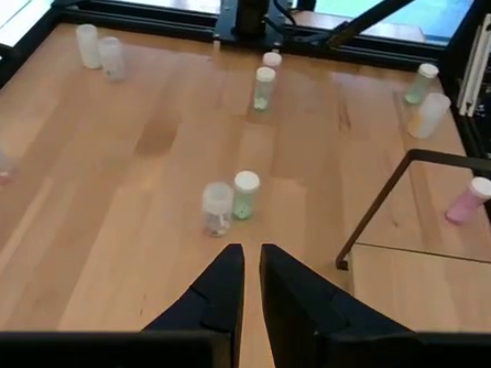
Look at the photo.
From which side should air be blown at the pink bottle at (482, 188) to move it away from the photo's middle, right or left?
left
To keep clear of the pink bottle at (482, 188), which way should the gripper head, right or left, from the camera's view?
left
